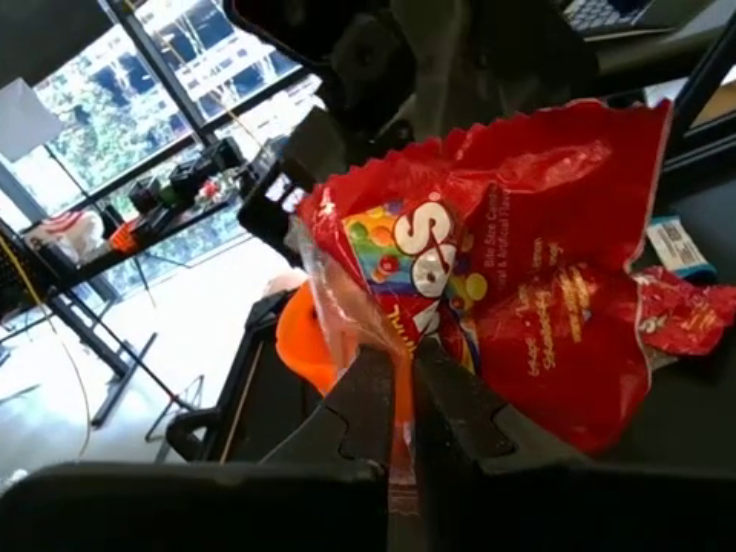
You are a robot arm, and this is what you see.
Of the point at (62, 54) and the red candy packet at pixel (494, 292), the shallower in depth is the red candy packet at pixel (494, 292).
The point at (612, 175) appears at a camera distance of 10.2 centimetres.
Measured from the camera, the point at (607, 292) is 10.7 centimetres away.
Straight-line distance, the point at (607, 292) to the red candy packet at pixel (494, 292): 2.3 centimetres.
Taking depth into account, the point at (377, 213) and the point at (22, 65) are 387.6 centimetres apart.
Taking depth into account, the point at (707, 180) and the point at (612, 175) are 50.8 centimetres apart.
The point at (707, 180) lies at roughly 51.5 centimetres from the camera.
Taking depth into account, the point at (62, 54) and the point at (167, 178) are 168.3 centimetres apart.
